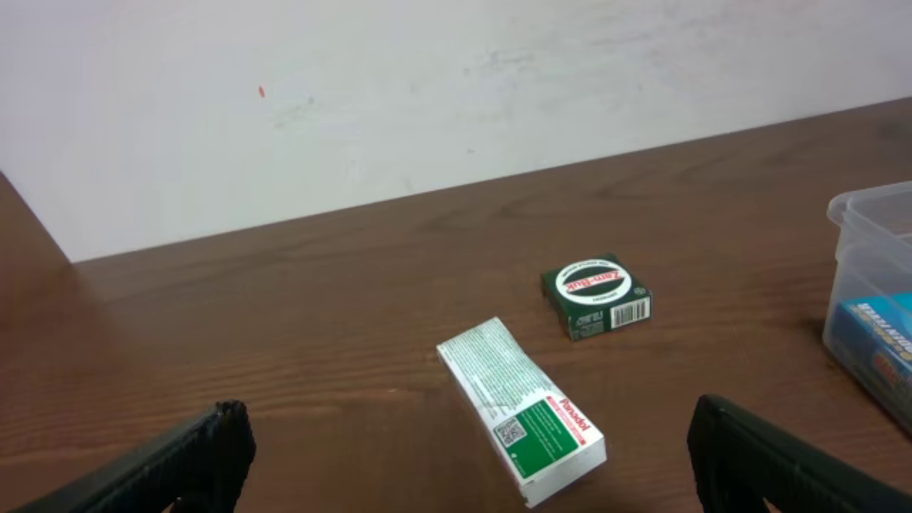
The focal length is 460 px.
<question>Which side edge of the image, left or right, would the green Zam-Buk box at column 600, row 298 reach first if pushed sideways along the shortest route out?</question>
<answer>Right.</answer>
<question>To move the container at column 869, row 318 closer to the middle of the picture, which way would it have to go, right or left?</question>
<answer>Left.</answer>
